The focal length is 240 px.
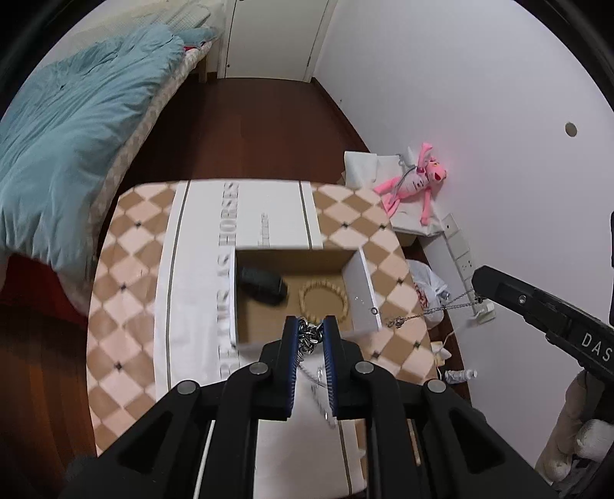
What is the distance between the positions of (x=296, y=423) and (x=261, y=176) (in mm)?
1049

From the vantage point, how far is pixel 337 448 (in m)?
0.247

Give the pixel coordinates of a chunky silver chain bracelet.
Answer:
(308, 338)

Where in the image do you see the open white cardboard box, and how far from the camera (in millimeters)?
(365,296), 310 millimeters

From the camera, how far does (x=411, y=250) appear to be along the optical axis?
0.992 m

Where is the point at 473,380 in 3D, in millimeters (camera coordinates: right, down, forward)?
(659, 476, 679)

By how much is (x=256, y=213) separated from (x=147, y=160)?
1053 millimetres

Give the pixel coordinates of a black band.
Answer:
[263, 286]

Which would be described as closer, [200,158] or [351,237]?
[351,237]

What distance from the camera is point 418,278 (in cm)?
80.8

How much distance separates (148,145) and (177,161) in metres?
0.299

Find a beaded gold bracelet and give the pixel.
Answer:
(323,298)

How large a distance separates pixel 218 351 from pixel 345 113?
1726 mm

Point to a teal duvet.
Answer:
(65, 127)

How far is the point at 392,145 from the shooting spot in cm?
106.1

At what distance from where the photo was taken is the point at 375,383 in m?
0.070

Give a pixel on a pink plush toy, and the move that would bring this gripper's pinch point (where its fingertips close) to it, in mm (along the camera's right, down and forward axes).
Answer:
[416, 180], offset (429, -351, 693)

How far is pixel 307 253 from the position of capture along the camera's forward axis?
0.319 meters

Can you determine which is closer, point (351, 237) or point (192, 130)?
point (351, 237)

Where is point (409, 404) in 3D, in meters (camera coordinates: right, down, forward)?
(0.035, 0.049, 0.064)

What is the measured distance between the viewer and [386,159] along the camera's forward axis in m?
0.980

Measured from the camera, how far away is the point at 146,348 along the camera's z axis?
250 millimetres

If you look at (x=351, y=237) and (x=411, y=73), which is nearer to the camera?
(x=351, y=237)
